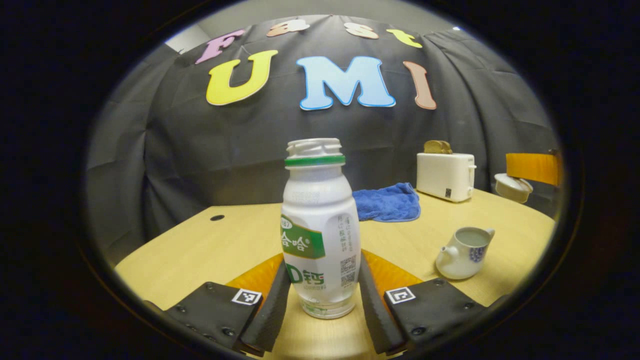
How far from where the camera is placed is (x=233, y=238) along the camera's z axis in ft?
1.11

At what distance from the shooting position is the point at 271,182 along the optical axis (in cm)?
57.3

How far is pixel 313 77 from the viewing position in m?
0.49

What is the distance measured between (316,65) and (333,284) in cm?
73.1

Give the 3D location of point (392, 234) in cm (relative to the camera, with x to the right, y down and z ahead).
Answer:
(15.6, 12.4, 30.6)

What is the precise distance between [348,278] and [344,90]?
632 mm

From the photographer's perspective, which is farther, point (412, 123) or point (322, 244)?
point (412, 123)

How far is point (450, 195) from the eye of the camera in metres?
0.40

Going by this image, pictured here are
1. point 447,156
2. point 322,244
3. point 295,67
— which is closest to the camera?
point 322,244

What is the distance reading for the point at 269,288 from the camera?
77 mm

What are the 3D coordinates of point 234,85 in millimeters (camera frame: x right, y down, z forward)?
(-360, -466, 478)

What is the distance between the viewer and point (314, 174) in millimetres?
90

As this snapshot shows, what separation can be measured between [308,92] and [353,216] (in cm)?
57.7

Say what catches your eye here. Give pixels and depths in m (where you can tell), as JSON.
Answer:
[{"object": "wooden table", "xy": [210, 245], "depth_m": 0.297}, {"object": "water bottle", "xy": [320, 235]}, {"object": "teapot", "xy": [462, 252]}]

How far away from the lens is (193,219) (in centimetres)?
45.2

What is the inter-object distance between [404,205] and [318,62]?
2.246 ft

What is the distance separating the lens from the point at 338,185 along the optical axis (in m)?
0.09

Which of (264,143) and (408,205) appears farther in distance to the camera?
(264,143)
